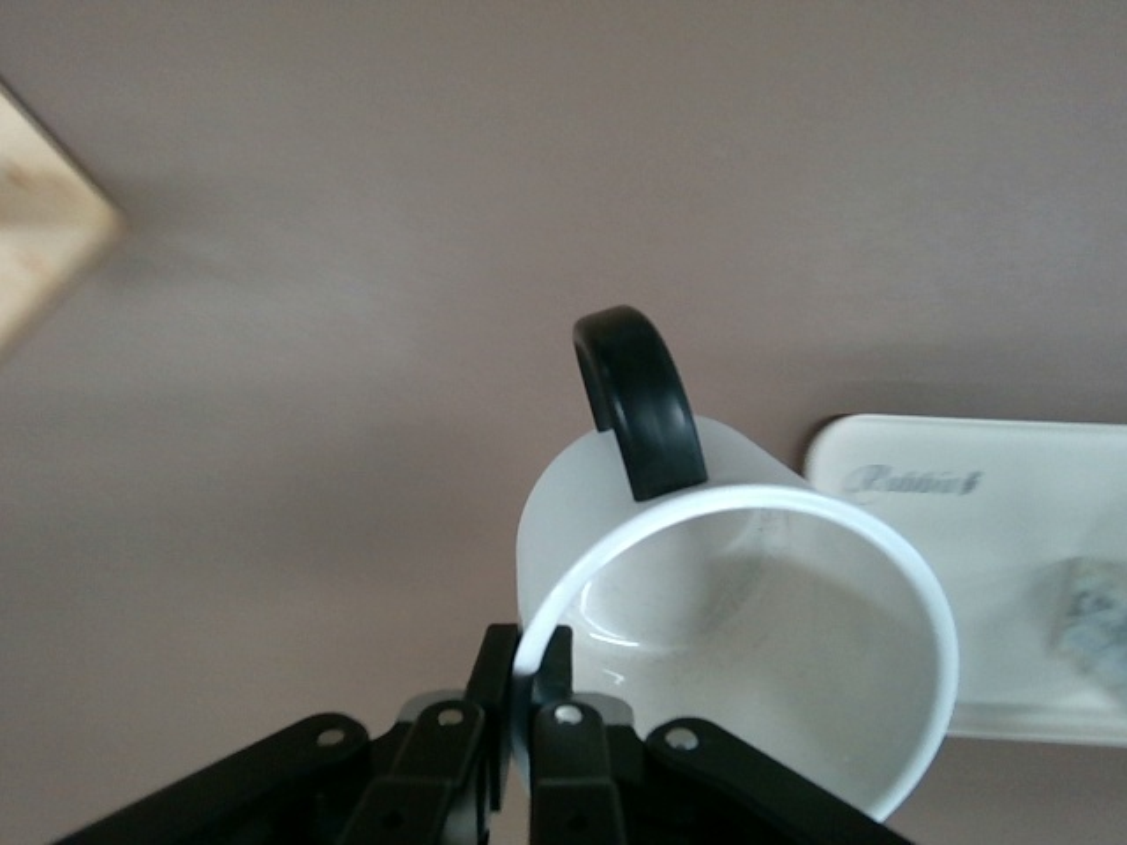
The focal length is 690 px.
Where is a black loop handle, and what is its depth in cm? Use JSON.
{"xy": [636, 395], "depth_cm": 13.7}
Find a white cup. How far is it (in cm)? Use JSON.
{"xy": [742, 599], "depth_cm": 21.7}
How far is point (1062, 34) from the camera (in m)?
0.412
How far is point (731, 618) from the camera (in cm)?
21.8
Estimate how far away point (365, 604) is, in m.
0.481
